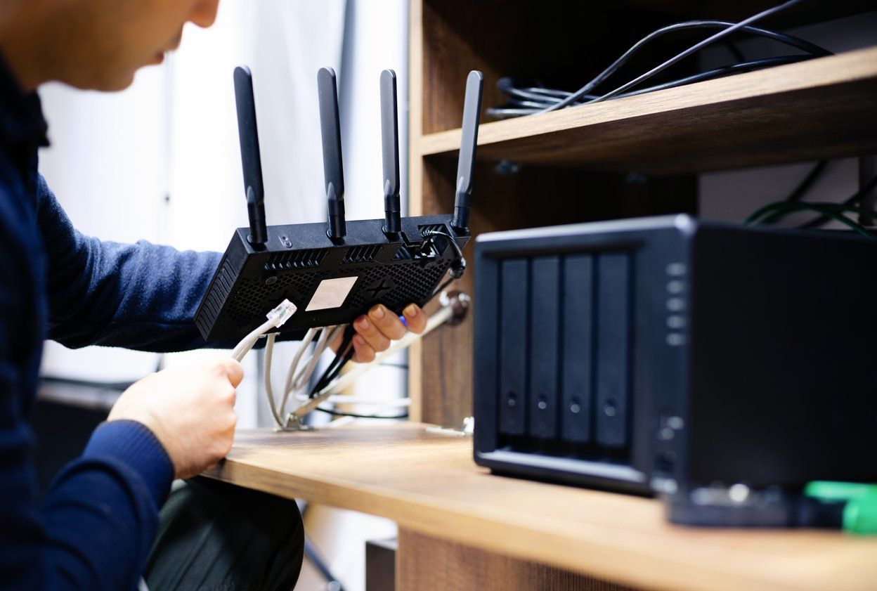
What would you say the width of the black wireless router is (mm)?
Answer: 275
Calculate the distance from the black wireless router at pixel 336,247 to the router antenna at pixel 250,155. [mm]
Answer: 122
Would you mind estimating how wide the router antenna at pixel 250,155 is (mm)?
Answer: 15
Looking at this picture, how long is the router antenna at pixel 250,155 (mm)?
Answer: 157
